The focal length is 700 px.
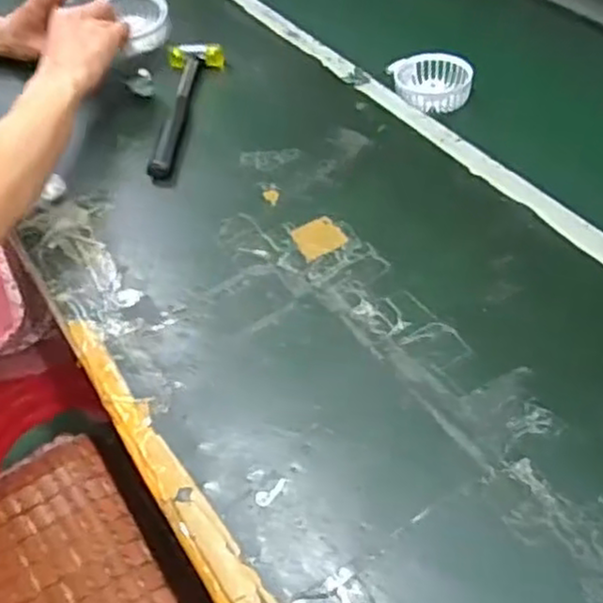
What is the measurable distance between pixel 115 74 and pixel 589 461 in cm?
69.2

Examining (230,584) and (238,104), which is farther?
(238,104)

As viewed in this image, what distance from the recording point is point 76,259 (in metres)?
0.676

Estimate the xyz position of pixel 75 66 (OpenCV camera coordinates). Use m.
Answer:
(-0.227, -0.237, 0.776)

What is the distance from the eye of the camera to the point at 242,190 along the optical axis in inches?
28.23

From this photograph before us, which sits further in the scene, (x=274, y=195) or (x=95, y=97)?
(x=95, y=97)

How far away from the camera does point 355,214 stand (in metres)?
0.666

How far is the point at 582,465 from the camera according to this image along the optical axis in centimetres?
45.9

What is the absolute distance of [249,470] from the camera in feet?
1.618

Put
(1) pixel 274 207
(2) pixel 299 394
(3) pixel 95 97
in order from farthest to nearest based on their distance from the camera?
(3) pixel 95 97
(1) pixel 274 207
(2) pixel 299 394

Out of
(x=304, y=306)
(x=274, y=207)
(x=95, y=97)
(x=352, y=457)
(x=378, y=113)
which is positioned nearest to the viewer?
(x=352, y=457)

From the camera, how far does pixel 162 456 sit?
19.83 inches

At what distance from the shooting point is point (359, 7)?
96.47 inches

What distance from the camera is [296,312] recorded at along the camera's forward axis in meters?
0.595

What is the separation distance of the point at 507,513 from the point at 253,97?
57.6 cm

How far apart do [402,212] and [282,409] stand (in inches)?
9.44

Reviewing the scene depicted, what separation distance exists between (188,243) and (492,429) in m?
0.338

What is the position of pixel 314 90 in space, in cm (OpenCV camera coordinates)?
(1.7, -23.8, 82.9)

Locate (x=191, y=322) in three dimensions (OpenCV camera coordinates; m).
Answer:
(-0.091, 0.019, 0.606)

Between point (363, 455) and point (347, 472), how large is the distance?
17 mm

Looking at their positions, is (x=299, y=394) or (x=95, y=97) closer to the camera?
(x=299, y=394)

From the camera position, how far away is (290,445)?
0.503 m

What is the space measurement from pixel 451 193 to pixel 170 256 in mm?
269
